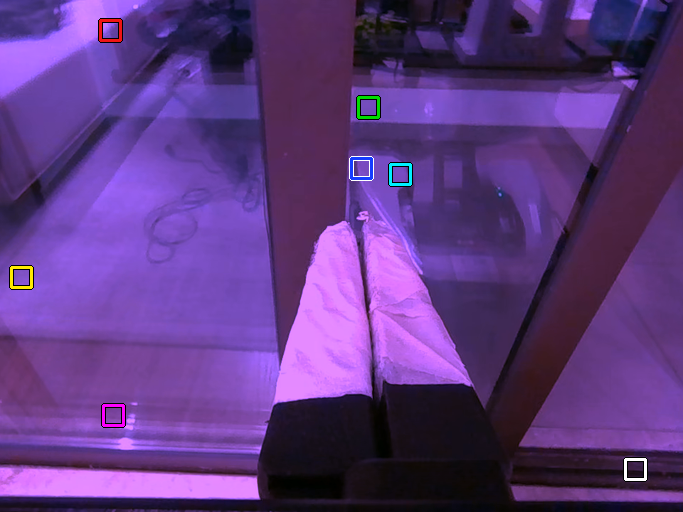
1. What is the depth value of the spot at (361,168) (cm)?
53.2 cm
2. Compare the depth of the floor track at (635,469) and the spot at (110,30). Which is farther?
The floor track at (635,469)
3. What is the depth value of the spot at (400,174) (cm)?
54.6 cm
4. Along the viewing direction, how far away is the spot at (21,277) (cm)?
64.0 cm
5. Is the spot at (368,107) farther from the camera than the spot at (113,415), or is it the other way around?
The spot at (113,415)
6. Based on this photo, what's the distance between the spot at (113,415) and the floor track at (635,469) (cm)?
113.7 cm
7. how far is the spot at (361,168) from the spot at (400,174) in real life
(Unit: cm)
4.8 cm
